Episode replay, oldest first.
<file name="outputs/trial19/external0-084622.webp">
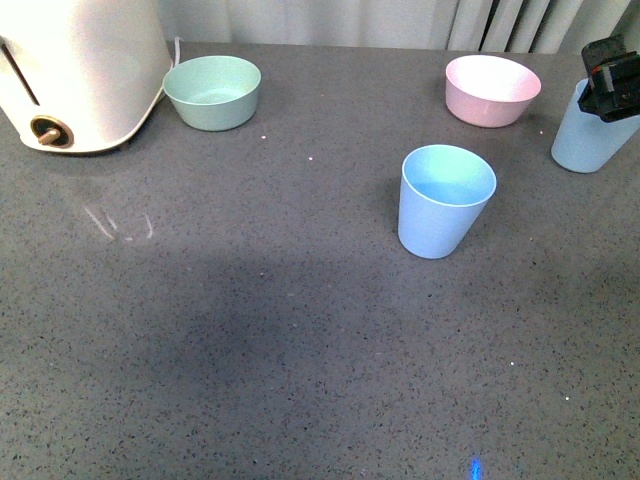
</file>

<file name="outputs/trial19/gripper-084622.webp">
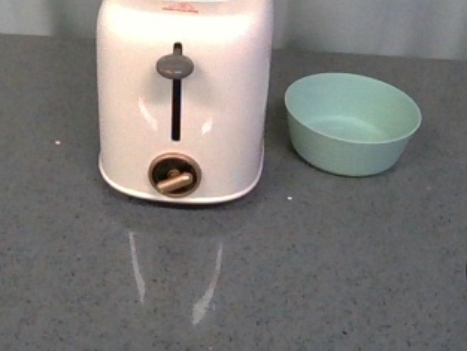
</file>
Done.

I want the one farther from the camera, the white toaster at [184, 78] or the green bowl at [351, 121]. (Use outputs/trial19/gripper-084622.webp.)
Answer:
The green bowl
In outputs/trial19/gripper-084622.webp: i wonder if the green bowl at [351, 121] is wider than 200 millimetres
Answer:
No
